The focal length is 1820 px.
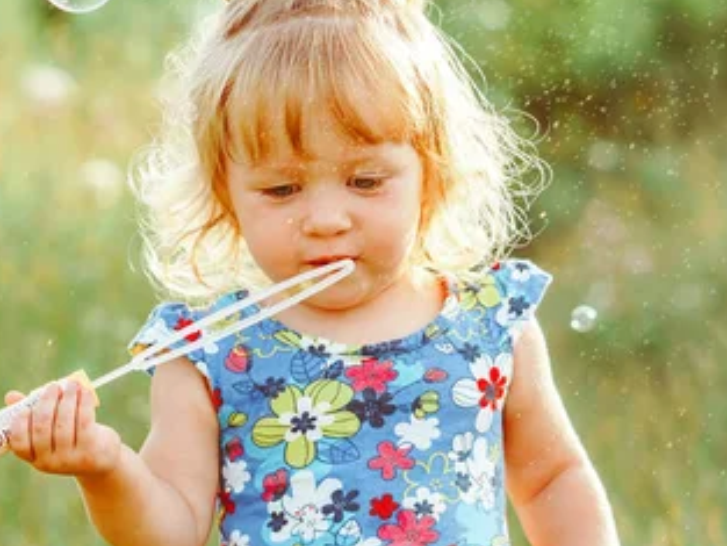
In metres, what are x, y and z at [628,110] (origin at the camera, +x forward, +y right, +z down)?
(6.75, 0.98, -0.60)

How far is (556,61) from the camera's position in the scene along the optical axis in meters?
6.57

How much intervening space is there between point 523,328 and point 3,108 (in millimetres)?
3946

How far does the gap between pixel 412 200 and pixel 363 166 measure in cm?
8

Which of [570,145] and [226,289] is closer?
[226,289]

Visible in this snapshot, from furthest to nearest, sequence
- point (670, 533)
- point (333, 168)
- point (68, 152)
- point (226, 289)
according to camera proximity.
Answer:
point (68, 152), point (670, 533), point (226, 289), point (333, 168)

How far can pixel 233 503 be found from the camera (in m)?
1.93

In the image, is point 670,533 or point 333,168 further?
point 670,533

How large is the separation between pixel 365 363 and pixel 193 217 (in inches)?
12.1

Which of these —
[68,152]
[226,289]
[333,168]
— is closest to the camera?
[333,168]

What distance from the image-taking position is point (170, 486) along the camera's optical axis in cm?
187

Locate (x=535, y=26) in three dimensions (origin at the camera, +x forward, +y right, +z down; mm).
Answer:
(6401, 600, -861)

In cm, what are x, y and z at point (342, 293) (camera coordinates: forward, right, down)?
(193, -2, 2)

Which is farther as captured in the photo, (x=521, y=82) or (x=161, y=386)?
(x=521, y=82)

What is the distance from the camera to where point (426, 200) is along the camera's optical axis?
2078 millimetres

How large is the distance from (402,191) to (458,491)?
0.32 meters

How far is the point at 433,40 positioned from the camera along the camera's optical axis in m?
2.06

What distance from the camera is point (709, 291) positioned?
509cm

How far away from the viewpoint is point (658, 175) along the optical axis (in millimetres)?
6109

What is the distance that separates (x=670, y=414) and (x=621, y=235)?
1470 mm

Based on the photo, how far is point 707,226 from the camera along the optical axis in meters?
5.37

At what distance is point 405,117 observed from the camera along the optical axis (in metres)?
1.93

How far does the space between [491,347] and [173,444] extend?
366mm
